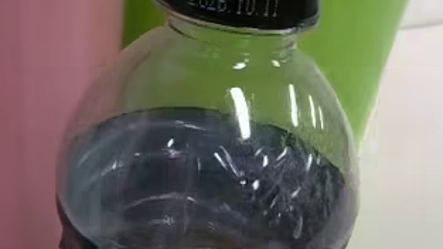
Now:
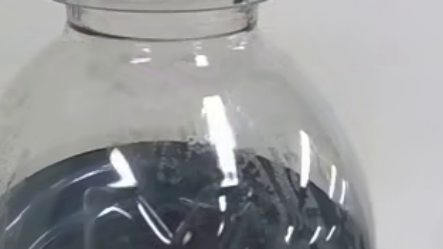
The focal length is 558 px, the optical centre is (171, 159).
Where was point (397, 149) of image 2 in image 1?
out of view
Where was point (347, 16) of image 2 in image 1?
out of view
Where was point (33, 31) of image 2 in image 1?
out of view
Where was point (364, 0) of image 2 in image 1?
out of view
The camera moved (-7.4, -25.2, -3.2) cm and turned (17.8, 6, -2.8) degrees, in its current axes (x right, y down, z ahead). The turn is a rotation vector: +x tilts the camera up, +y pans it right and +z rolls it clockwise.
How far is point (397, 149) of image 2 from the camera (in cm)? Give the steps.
Same point in image 1: out of view, so can't triangulate
Depth by eye ≈ 46.2 cm
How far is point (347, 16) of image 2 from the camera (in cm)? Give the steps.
Same point in image 1: out of view, so can't triangulate
Depth by eye ≈ 38.3 cm
